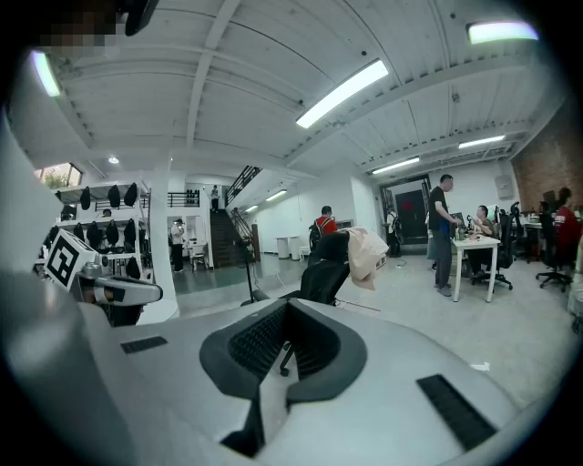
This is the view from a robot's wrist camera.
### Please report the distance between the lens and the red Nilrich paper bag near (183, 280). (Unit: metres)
Not in the image.

### What's the range from the camera to the chair near (323, 272)? (Unit: metres)
0.71 meters.

